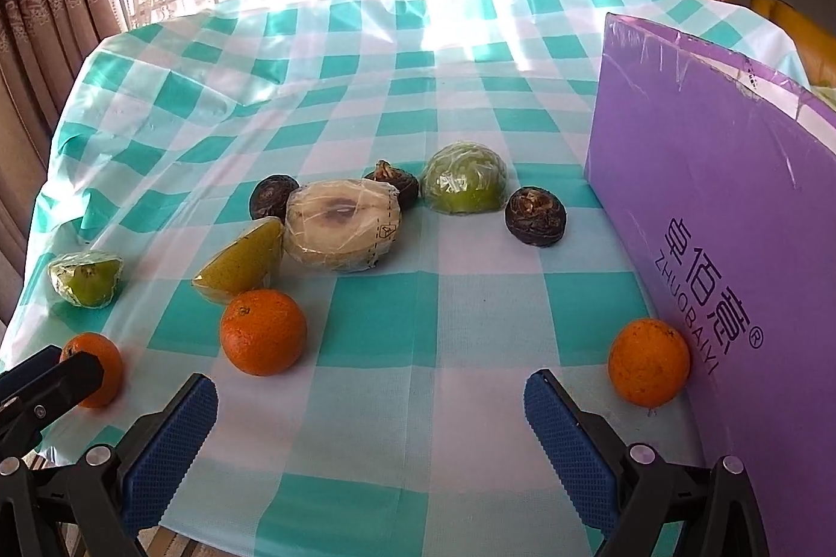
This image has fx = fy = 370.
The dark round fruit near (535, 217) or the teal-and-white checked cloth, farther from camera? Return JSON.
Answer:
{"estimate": "dark round fruit"}
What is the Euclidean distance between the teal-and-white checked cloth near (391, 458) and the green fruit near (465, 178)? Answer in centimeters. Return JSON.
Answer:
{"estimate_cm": 15.5}
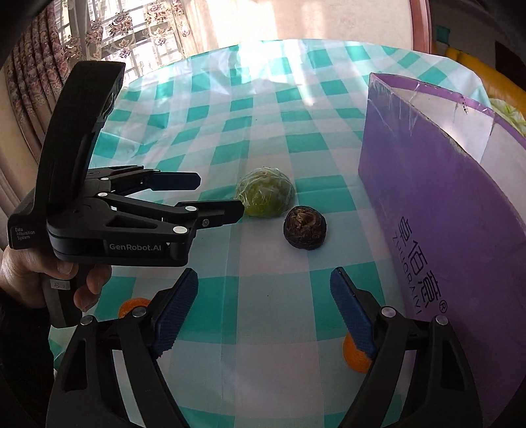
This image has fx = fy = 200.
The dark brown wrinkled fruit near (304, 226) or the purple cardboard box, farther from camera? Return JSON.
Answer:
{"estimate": "dark brown wrinkled fruit"}
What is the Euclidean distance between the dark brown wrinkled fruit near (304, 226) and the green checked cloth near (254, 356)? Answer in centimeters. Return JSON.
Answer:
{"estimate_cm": 10.4}
